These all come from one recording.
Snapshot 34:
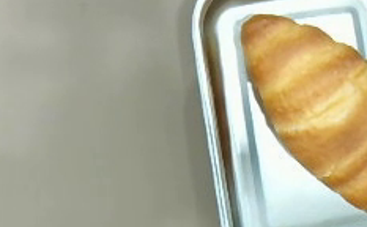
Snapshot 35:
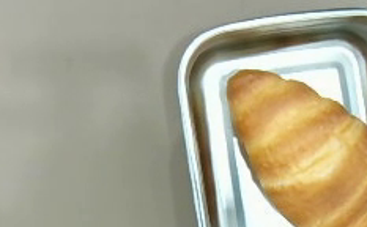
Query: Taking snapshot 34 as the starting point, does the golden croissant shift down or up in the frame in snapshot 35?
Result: down
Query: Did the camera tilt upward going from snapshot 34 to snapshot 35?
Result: yes
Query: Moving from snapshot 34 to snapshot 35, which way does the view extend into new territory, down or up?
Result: up
